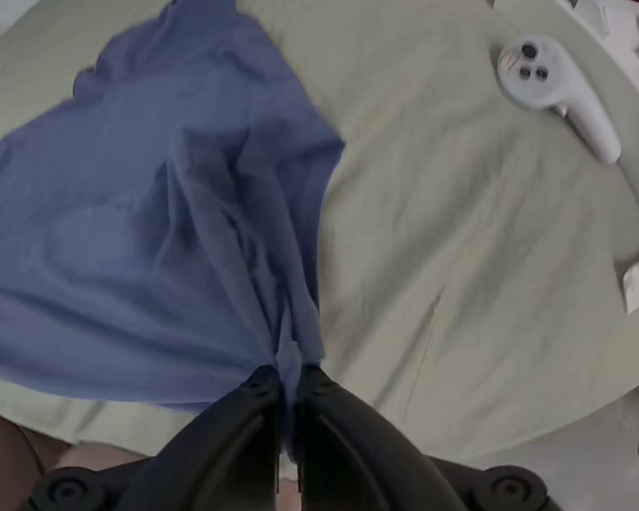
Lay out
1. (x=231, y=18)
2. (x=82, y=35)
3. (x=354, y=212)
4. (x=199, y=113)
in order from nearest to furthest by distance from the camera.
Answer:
(x=354, y=212) → (x=199, y=113) → (x=231, y=18) → (x=82, y=35)

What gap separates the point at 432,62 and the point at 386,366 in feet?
0.767

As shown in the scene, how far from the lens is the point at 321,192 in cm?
19.1

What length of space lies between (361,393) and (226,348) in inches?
3.18

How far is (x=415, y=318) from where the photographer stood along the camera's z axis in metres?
0.169

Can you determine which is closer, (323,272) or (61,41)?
(323,272)

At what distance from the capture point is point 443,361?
0.162 metres

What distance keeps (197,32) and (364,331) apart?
32.3 cm

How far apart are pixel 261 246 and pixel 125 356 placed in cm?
12.7

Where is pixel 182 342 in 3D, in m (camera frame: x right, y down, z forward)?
(-0.084, 0.055, 0.172)

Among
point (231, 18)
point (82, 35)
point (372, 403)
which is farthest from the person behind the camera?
point (82, 35)

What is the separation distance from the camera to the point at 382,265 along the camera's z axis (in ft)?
0.583

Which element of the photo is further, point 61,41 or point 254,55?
point 61,41

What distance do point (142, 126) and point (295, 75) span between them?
13.7 centimetres

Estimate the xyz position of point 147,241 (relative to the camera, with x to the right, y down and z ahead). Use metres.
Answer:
(-0.119, -0.009, 0.190)

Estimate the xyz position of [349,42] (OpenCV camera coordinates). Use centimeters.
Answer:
(3.1, -18.4, 22.3)

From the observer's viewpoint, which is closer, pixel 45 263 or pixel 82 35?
pixel 45 263

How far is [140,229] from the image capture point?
7.56 inches

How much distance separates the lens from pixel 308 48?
0.735 feet

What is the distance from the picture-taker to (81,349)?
0.587 ft

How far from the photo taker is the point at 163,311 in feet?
0.576

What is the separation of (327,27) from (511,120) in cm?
18.0

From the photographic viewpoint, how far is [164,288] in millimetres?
178
